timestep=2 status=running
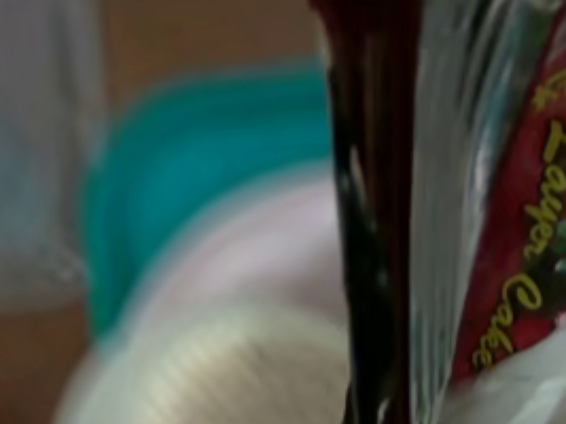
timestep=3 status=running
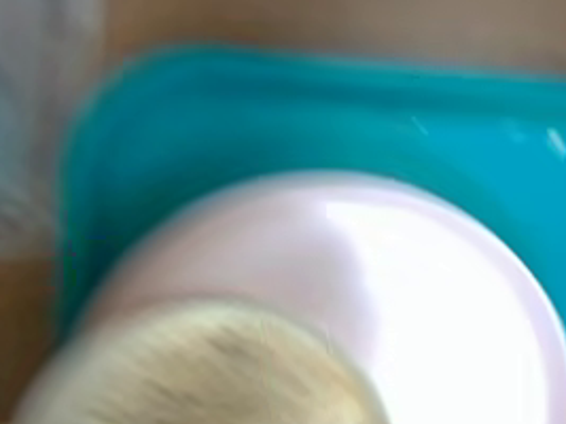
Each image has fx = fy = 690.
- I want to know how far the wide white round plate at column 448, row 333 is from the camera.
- 10 in
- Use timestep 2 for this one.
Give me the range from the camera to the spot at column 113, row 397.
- 9 in
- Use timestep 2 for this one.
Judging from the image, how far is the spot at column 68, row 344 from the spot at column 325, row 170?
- 5 in
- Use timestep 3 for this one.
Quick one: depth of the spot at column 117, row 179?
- 10 in
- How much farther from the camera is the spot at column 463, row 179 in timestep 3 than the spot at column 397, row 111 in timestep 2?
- 7 in
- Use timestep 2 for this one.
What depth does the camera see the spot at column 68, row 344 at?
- 11 in
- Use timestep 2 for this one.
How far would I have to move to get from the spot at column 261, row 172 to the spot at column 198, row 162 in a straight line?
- 1 in
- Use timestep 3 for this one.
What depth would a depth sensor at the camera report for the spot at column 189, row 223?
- 10 in
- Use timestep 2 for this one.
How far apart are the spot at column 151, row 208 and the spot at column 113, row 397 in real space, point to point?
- 3 in
